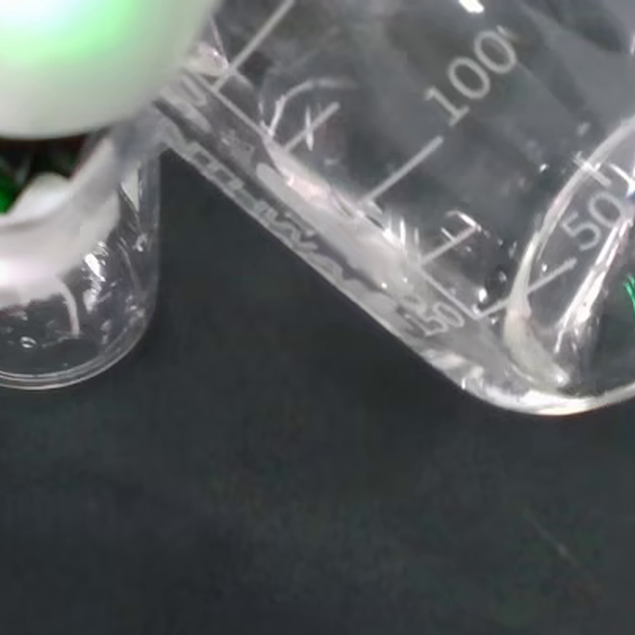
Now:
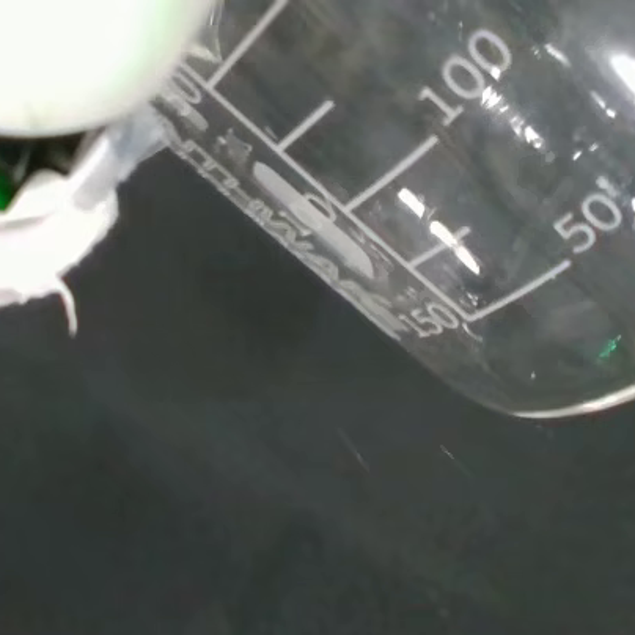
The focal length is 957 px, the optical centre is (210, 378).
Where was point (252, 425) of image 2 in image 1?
[405, 523]
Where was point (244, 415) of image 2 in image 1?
[393, 512]
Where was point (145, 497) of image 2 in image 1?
[274, 628]
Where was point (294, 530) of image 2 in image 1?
out of view
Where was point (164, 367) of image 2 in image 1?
[281, 466]
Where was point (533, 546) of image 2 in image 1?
out of view
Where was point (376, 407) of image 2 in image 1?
[576, 482]
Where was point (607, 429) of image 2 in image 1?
out of view
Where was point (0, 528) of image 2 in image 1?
out of view
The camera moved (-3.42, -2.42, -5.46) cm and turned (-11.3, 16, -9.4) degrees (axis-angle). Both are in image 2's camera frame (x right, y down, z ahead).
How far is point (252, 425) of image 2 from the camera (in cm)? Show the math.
Match in image 1: (405, 523)
Lens distortion: small
With the camera's turn undone = (405, 523) rotated by (11.3, -16, 9.4) degrees = (124, 339)
Shift in x = 124 - 252 = -128 px
Pixels from centre = 124 - 210 = -86 px
Depth = (focal length * move right - pixels from centre * move ahead) / shift = (957 * (-3.42) - (-86) * (-5.46)) / (-128) = (-3272.94 - 469.56) / (-128) = -3742.5 / (-128) = 29.2 cm
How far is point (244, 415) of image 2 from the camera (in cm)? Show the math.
Match in image 1: (393, 512)
Lens distortion: small
With the camera's turn undone = (393, 512) rotated by (11.3, -16, 9.4) degrees = (115, 327)
Shift in x = 115 - 244 = -129 px
Pixels from centre = 115 - 210 = -95 px
Depth = (focal length * move right - pixels from centre * move ahead) / shift = (957 * (-3.42) - (-95) * (-5.46)) / (-129) = (-3272.94 - 518.7) / (-129) = -3791.64 / (-129) = 29.4 cm
